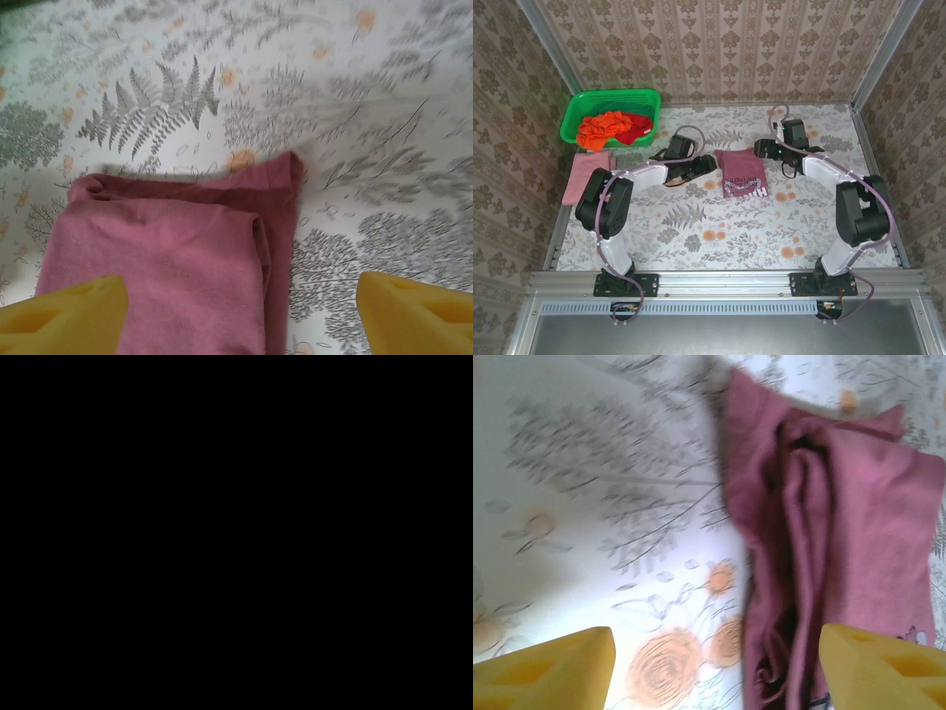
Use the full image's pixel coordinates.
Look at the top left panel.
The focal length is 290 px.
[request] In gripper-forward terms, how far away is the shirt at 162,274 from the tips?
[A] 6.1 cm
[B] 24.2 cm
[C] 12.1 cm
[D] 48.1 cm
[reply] A
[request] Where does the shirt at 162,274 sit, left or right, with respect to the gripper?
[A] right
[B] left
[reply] B
